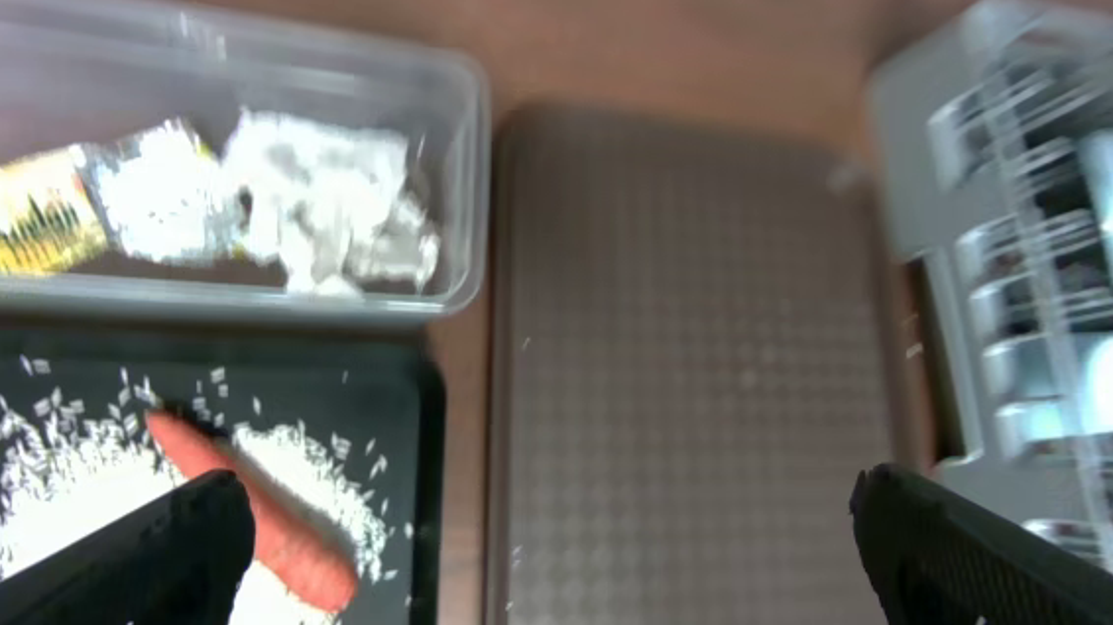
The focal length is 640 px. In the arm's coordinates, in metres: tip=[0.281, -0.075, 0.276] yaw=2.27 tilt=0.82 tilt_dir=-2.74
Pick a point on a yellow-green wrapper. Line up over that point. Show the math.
Yellow-green wrapper: pixel (10, 225)
Where the gripper would land: (390, 485)
Error right in the picture ≈ -0.195 m
Error up in the picture ≈ 0.121 m
Picture right, in the arm's axes = (cos(yaw), sin(yaw)) = (cos(2.27), sin(2.27)) = (-0.644, 0.765)
Picture up, in the arm's axes = (-sin(yaw), cos(yaw)) = (-0.765, -0.644)
Move = error right × picture right + error up × picture up = -0.195 × (-0.644, 0.765) + 0.121 × (-0.765, -0.644) = (0.033, -0.227) m
Target = tip + move = (0.281, -0.075) + (0.033, -0.227) = (0.314, -0.302) m
Distance to move = √(0.033² + (-0.227)²) = 0.229 m
Lined up already (within 0.02 m)? 0.229 ≥ 0.02, so no
